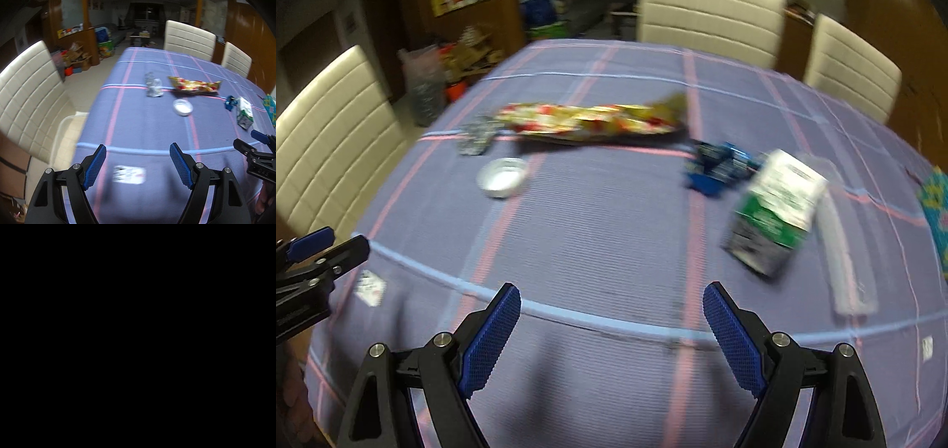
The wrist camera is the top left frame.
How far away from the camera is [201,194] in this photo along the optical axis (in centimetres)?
4.3

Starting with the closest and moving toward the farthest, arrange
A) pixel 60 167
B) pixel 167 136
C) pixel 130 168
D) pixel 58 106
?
1. pixel 130 168
2. pixel 167 136
3. pixel 60 167
4. pixel 58 106

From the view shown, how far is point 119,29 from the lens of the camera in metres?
3.934

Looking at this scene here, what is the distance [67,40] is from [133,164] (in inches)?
100.99

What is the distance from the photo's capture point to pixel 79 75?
175.4cm

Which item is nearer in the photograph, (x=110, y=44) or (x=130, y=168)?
(x=130, y=168)

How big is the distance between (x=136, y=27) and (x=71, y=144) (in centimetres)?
624.1

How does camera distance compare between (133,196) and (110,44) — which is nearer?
(133,196)

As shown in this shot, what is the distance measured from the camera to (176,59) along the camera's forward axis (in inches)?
16.20

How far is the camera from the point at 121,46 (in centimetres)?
292.4

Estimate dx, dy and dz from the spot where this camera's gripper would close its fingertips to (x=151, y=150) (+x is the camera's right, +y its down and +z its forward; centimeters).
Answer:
(2.1, 2.0, 3.7)

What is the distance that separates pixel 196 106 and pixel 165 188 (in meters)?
0.197

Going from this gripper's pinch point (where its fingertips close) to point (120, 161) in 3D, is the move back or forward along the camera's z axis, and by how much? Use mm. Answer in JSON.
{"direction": "forward", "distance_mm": 24}

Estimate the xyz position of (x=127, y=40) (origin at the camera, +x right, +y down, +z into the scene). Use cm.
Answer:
(-40.6, -299.3, 338.5)

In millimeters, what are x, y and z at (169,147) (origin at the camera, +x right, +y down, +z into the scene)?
(52, 53, 169)

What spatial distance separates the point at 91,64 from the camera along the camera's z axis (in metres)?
1.942

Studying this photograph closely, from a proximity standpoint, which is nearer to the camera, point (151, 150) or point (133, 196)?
point (133, 196)

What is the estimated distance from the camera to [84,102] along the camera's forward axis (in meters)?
1.307

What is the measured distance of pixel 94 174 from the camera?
75 millimetres

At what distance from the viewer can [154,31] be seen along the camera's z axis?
4159 millimetres

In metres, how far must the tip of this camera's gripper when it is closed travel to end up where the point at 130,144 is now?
0.045

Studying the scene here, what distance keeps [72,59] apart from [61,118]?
185.7 cm

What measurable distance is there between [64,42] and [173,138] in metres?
2.619

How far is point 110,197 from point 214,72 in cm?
59.1

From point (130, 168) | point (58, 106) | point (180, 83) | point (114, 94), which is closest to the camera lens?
point (130, 168)

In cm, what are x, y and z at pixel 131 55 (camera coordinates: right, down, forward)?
(-3.0, -27.4, 41.3)

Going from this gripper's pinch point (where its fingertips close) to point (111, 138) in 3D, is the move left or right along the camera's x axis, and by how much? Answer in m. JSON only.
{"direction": "left", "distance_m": 0.047}
